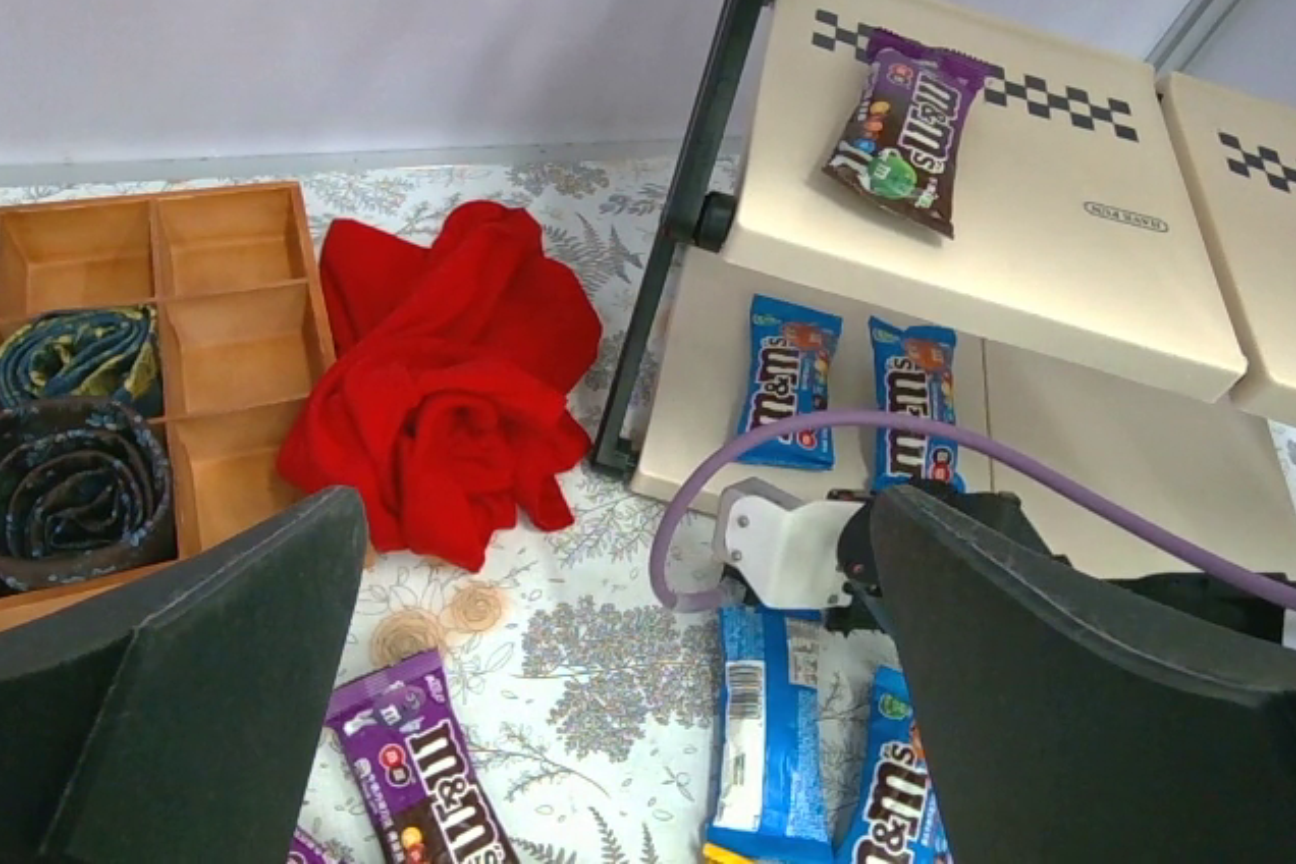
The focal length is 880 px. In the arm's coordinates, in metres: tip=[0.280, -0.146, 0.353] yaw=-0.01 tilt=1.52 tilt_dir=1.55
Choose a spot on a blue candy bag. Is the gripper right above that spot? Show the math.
Blue candy bag: at (767, 824)
Spot straight below the gripper: (486, 836)
Gap right in the image: about 0.138 m
Gap up in the image: about 0.011 m
Image right, in the arm's axes = (cos(yaw), sin(yaw)) = (cos(-0.01), sin(-0.01)) = (1.000, -0.010)
Image up, in the arm's axes = (-sin(yaw), cos(yaw)) = (0.010, 1.000)
Move = gap right * image right + gap up * image up = 0.138 * (1.000, -0.010) + 0.011 * (0.010, 1.000) = (0.138, 0.010) m
New position = tip + move = (0.280, -0.146) + (0.138, 0.010) = (0.418, -0.136) m
Distance to move = sqrt(0.138^2 + 0.010^2) = 0.138 m
Lined up (within 0.02 m)? 0.138 >= 0.02, so no
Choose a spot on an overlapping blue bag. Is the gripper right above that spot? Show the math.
Overlapping blue bag: at (899, 828)
Spot straight below the gripper: (486, 836)
Gap right in the image: about 0.204 m
Gap up in the image: about 0.011 m
Image right, in the arm's axes = (cos(yaw), sin(yaw)) = (cos(-0.01), sin(-0.01)) = (1.000, -0.010)
Image up, in the arm's axes = (-sin(yaw), cos(yaw)) = (0.010, 1.000)
Move = gap right * image right + gap up * image up = 0.204 * (1.000, -0.010) + 0.011 * (0.010, 1.000) = (0.204, 0.009) m
New position = tip + move = (0.280, -0.146) + (0.204, 0.009) = (0.484, -0.137) m
Distance to move = sqrt(0.204^2 + 0.009^2) = 0.204 m
Lined up (within 0.02 m)? 0.204 >= 0.02, so no
